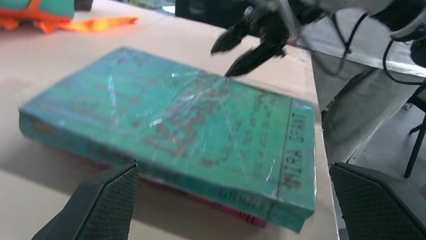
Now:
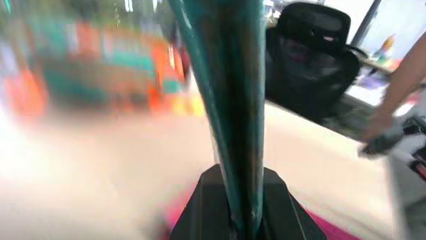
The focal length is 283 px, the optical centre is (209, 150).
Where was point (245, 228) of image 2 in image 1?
moved
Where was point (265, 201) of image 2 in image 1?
on the gripper
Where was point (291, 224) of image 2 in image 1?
on the gripper
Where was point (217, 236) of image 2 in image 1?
on the gripper
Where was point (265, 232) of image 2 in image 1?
on the gripper
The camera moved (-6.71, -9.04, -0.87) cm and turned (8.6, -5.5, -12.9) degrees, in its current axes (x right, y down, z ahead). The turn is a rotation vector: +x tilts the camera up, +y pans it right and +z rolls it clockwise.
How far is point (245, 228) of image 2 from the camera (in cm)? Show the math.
Match in image 1: it moved, so can't triangulate
Depth by eye: about 6.4 cm
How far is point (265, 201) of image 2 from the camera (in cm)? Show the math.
Match in image 1: it moves with the camera, so can't triangulate
Depth by eye: about 6.8 cm
